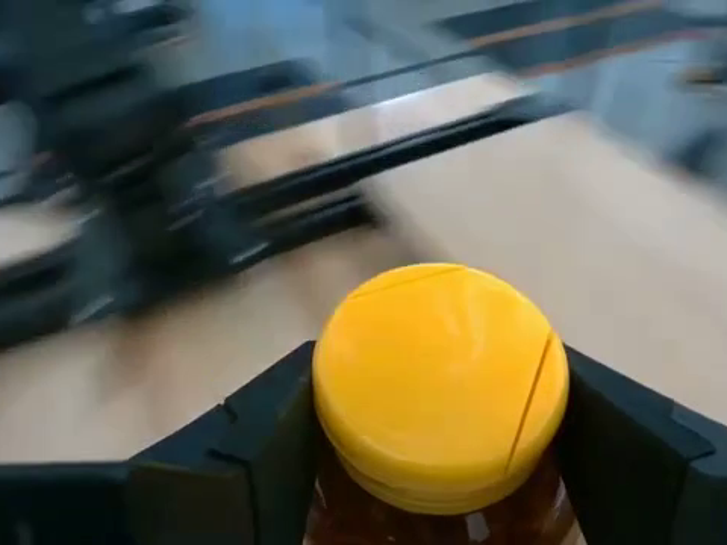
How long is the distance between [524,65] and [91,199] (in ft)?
8.808

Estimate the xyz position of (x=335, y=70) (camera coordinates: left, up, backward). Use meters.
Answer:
(0.146, 1.086, -2.663)

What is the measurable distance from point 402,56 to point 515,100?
249.2 cm

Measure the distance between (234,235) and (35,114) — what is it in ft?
0.456

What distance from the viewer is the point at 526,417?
0.077 metres

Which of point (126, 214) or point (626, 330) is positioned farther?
point (126, 214)

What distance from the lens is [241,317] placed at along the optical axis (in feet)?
1.144

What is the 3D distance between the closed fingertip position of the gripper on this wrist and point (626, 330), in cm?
19.2

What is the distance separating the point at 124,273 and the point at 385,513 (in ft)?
1.042

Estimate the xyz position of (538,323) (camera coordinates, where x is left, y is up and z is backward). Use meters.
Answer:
(-0.032, -0.009, -0.088)

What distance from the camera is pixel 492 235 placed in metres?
0.316

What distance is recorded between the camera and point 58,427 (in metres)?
0.300

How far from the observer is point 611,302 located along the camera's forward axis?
26.9 centimetres

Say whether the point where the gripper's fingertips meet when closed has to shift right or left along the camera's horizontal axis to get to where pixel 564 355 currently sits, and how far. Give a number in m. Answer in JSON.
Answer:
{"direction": "right", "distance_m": 0.019}

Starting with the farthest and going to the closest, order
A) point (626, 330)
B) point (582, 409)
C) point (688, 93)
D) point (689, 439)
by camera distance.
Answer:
point (688, 93), point (626, 330), point (582, 409), point (689, 439)

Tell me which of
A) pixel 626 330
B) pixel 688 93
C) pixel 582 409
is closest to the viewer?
pixel 582 409

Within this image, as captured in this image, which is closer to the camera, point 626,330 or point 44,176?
point 626,330

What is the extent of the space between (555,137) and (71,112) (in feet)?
1.097

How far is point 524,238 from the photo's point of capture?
31.2 centimetres

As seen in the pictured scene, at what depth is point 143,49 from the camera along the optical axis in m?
0.290

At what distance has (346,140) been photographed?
0.508m

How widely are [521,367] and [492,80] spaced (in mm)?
573

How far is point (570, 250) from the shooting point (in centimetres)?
30.0

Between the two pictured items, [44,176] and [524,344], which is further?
[44,176]

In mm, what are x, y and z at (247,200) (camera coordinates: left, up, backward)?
(95, 59, -414)

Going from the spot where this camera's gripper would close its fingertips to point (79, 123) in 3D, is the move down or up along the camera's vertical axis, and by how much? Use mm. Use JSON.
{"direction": "up", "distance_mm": 100}

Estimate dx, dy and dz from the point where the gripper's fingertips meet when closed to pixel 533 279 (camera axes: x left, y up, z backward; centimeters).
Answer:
(-8.4, 1.5, -17.8)
